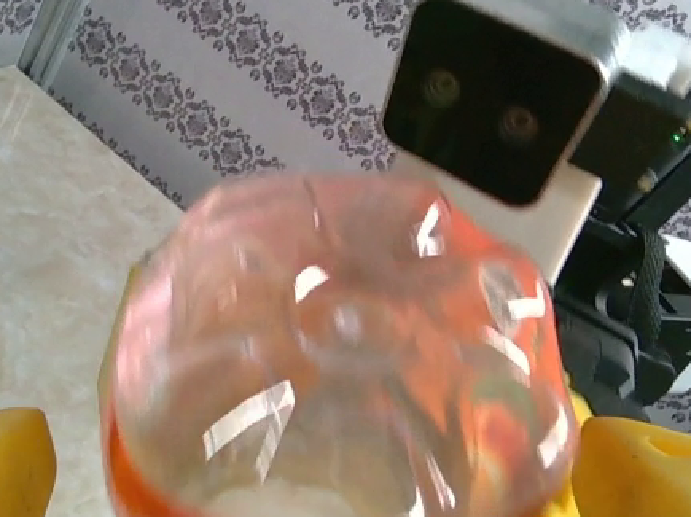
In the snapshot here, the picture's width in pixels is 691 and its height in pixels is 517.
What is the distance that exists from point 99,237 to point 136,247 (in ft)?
0.135

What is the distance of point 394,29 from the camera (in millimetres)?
694

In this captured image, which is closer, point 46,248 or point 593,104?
point 593,104

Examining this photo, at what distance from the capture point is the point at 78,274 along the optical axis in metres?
0.598

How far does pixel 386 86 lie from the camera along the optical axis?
72.1cm

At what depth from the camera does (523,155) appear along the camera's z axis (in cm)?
14.4

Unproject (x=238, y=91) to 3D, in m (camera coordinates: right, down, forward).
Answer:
(-0.136, -0.211, 0.774)

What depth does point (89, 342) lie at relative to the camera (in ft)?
1.805

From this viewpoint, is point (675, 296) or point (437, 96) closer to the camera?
point (437, 96)

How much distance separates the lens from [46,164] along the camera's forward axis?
0.683m

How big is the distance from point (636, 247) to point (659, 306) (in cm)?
4.1

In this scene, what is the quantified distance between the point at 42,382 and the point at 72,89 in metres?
0.500

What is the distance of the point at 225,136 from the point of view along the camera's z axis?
0.802 m

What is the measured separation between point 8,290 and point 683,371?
1.669 feet

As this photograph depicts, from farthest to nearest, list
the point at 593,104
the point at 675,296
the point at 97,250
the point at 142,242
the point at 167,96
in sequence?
the point at 167,96 > the point at 142,242 > the point at 97,250 > the point at 675,296 > the point at 593,104

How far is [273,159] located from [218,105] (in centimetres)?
9.9

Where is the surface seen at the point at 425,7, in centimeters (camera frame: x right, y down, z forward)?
(1.7, -5.4, 13.2)

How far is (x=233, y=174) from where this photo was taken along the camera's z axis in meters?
0.820

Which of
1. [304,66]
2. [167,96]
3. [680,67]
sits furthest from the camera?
[167,96]

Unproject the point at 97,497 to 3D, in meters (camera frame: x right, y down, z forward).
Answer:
(-0.182, 0.175, 0.459)

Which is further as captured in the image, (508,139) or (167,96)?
(167,96)

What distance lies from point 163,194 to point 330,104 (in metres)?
0.240

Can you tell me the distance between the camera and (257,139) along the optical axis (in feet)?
2.595
